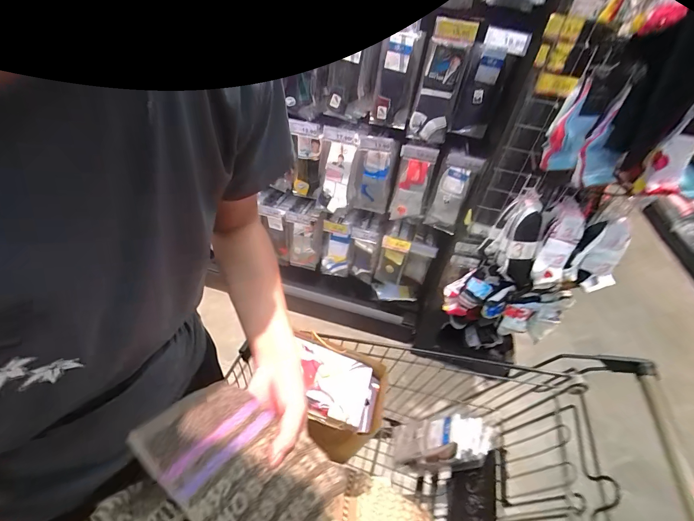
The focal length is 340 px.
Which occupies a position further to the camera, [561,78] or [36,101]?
[561,78]

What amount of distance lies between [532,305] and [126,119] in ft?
3.800

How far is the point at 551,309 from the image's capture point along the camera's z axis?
115.3 centimetres

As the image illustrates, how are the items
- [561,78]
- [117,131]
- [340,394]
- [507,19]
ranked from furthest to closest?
[507,19], [561,78], [340,394], [117,131]

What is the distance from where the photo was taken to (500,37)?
2.522ft

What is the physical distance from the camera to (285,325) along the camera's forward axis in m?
0.468

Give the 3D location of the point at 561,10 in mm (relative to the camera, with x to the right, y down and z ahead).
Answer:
(443, -516, 701)

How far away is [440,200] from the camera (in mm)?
1152

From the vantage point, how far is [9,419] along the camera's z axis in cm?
25.5

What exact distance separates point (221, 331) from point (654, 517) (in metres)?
1.518

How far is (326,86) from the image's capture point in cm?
105.0

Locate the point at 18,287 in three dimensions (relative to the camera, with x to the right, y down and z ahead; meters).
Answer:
(-0.196, 0.016, 0.203)

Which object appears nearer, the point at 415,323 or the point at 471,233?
the point at 471,233

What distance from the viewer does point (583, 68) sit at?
73.6 centimetres

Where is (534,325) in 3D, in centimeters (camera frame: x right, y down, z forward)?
(64.7, 22.5, 117.5)

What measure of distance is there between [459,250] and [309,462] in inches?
35.99

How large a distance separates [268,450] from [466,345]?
1.208 metres

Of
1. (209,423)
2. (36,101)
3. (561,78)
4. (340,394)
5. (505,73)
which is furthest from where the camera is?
(505,73)

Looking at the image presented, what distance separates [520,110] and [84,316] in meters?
0.934

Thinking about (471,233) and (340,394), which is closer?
(340,394)

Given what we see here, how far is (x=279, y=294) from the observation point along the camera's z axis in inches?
18.93

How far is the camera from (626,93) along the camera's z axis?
2.317ft

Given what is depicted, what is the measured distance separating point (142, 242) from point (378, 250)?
43.31 inches
